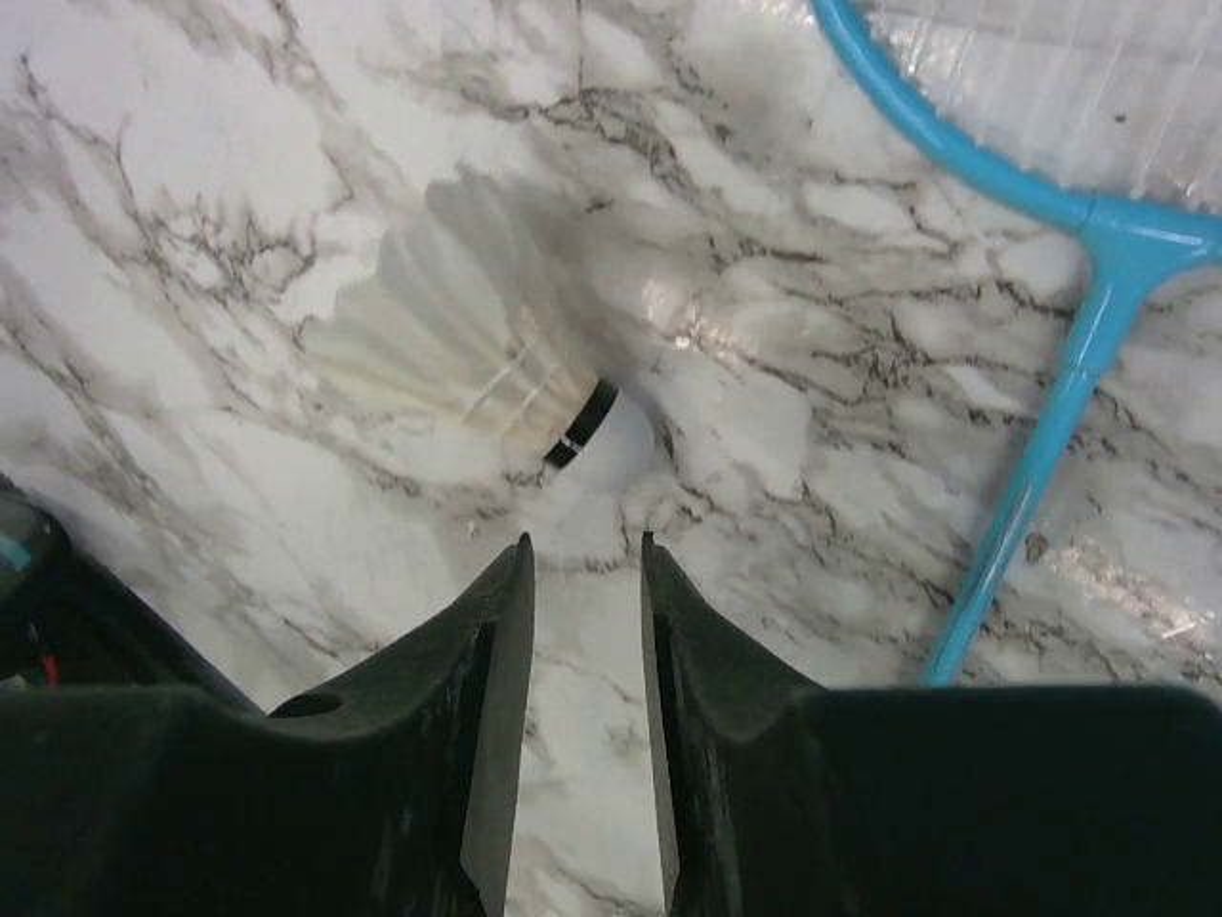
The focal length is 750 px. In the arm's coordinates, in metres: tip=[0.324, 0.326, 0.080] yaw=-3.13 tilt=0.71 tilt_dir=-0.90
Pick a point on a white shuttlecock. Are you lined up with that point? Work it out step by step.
White shuttlecock: at (451, 333)
Where the gripper would land if lowered straight down: (699, 467)
Error right in the image ≈ -0.045 m
Error up in the image ≈ 0.040 m
Image right, in the arm's axes = (cos(yaw), sin(yaw)) = (cos(-3.13), sin(-3.13)) = (-1.000, -0.012)
Image up, in the arm's axes = (-sin(yaw), cos(yaw)) = (0.012, -1.000)
Move = error right * image right + error up * image up = -0.045 * (-1.000, -0.012) + 0.040 * (0.012, -1.000) = (0.045, -0.039) m
New position = tip + move = (0.324, 0.326) + (0.045, -0.039) = (0.369, 0.287) m
Length of the move = sqrt(0.045^2 + (-0.039)^2) = 0.060 m
Lined up (within 0.02 m)? 0.060 >= 0.02, so no
